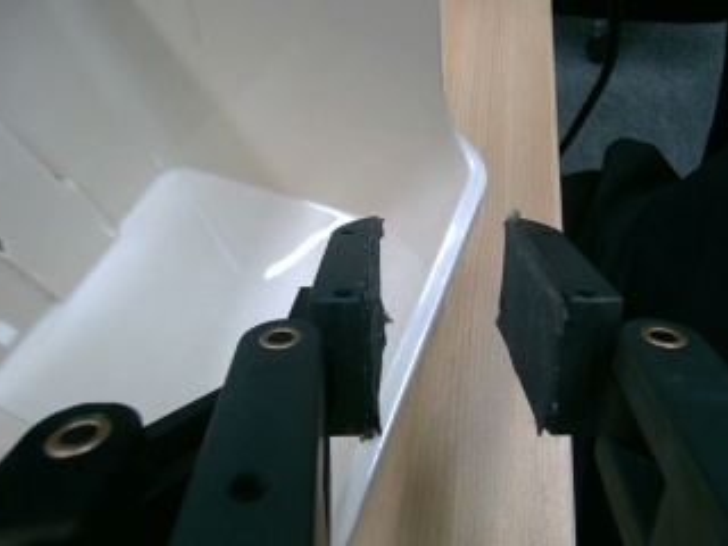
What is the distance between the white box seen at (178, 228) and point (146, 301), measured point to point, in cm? About 3.6 cm
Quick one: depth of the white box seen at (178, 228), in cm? About 22.7 cm
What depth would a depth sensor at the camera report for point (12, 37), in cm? About 17.5 cm
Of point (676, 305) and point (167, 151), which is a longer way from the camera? Point (167, 151)
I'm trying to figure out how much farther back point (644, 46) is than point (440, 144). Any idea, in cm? About 98.1 cm
